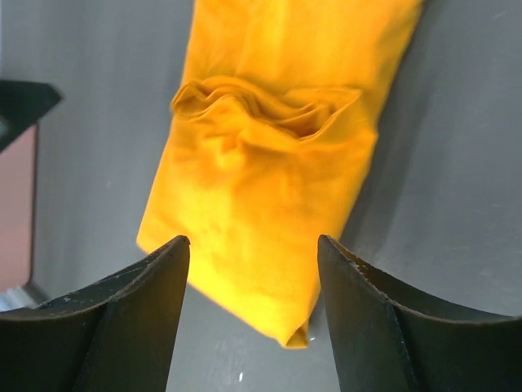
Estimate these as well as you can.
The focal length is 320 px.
| the orange cloth located at 278,102 offset from gripper (L/R) | Right 15 mm |
